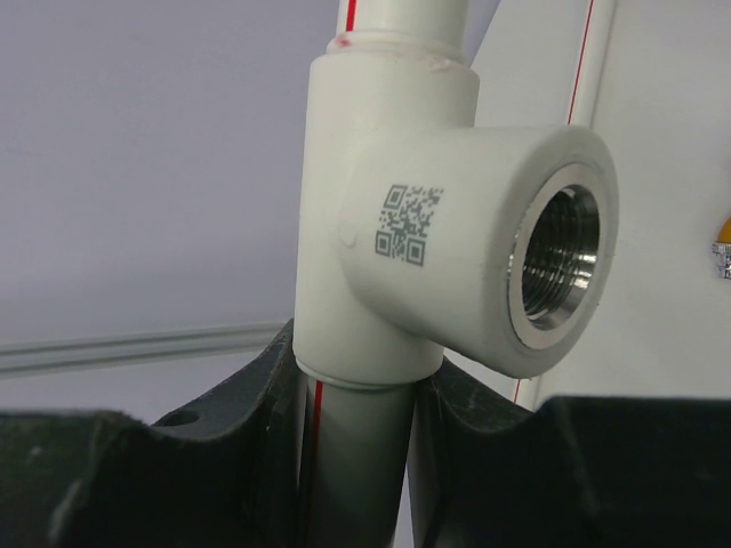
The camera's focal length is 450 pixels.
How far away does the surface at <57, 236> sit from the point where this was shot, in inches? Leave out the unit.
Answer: 18.6
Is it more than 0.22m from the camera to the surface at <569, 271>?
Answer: no
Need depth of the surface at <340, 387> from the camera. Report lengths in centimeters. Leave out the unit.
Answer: 9.6
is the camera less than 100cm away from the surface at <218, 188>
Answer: yes
